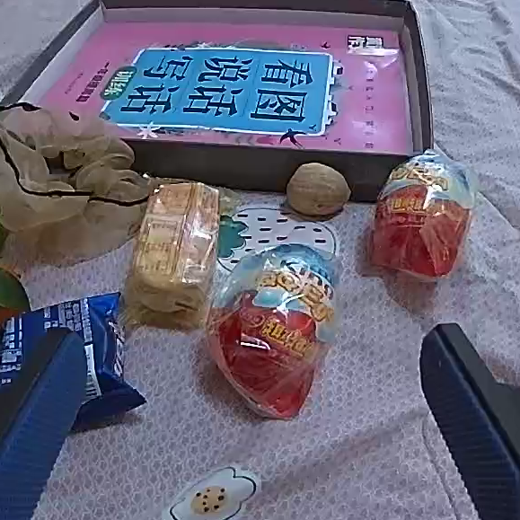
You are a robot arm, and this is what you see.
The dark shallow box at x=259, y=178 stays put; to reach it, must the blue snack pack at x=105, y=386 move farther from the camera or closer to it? farther
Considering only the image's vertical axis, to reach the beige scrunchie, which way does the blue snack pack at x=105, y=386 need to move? up
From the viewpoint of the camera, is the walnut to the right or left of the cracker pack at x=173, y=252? right
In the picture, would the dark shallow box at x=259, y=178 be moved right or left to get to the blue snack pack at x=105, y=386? left
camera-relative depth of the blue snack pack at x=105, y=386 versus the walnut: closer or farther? closer
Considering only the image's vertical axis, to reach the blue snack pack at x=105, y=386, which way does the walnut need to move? down
